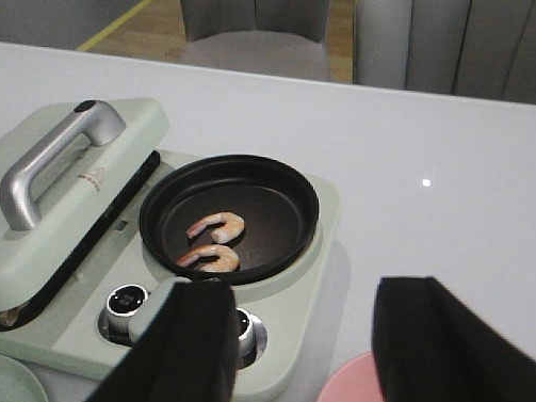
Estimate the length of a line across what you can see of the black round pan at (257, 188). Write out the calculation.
Physical size ≈ 16.3 cm
Edges: (142, 207), (314, 228)
Size in the image = sqrt((314 - 142)^2 + (228 - 207)^2) = 173 px
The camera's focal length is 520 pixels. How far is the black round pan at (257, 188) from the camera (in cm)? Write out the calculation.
Depth = focal length * physical size / size in the image = 520 * 16.3 / 173 = 49.0 cm
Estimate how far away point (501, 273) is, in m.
0.527
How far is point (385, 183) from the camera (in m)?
0.638
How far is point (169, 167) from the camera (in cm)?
56.3
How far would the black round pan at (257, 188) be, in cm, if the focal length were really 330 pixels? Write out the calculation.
Depth = focal length * physical size / size in the image = 330 * 16.3 / 173 = 31.1 cm
